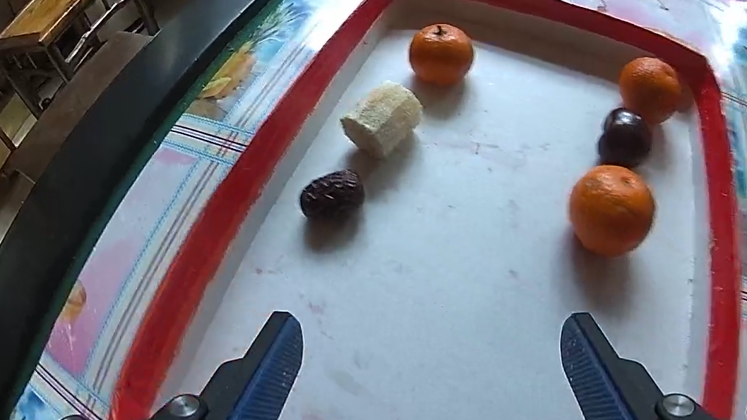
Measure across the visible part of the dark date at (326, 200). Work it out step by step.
Actual span ≈ 2.8 cm
Edge pixels: (301, 212), (362, 184)
Apparent span = √((362 - 301)² + (212 - 184)²) = 67 px
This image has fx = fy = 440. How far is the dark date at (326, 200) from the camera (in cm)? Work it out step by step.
Distance = focal length × actual span / apparent span = 440 × 2.8 / 67 = 18.4 cm
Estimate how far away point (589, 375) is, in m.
0.09
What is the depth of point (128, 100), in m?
0.21
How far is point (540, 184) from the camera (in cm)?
19.7
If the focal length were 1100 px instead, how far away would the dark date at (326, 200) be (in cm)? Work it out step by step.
Distance = focal length × actual span / apparent span = 1100 × 2.8 / 67 = 46.0 cm
